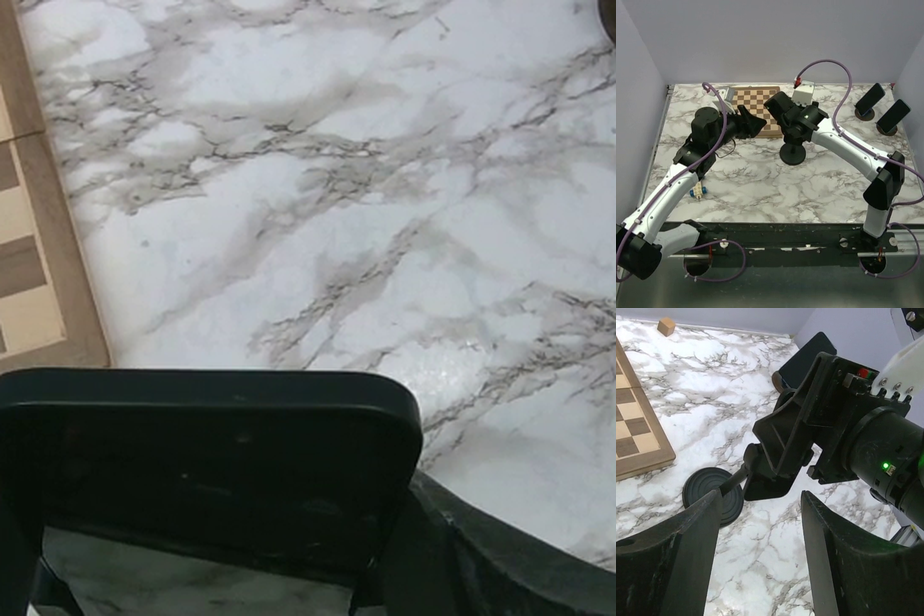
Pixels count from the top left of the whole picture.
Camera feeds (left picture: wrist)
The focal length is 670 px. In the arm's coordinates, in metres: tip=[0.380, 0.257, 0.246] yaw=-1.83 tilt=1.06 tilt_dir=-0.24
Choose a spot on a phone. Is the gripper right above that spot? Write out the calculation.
Phone: at (198, 463)
Going straight down, the gripper lands at: (208, 470)
Gap right in the picture ≈ 0.001 m
Gap up in the picture ≈ -0.001 m
Picture right, in the arm's axes = (cos(yaw), sin(yaw)) = (cos(-1.83), sin(-1.83)) = (-0.256, -0.967)
Picture up, in the arm's axes = (-sin(yaw), cos(yaw)) = (0.967, -0.256)
Move = gap right × picture right + gap up × picture up = 0.001 × (-0.256, -0.967) + (-0.001) × (0.967, -0.256) = (-0.001, -0.001) m
New position = tip + move = (0.380, 0.257) + (-0.001, -0.001) = (0.379, 0.256) m
Length of the move = √((-0.001)² + (-0.001)²) = 0.001 m
Lined up (within 0.02 m)? 0.001 < 0.02, so yes
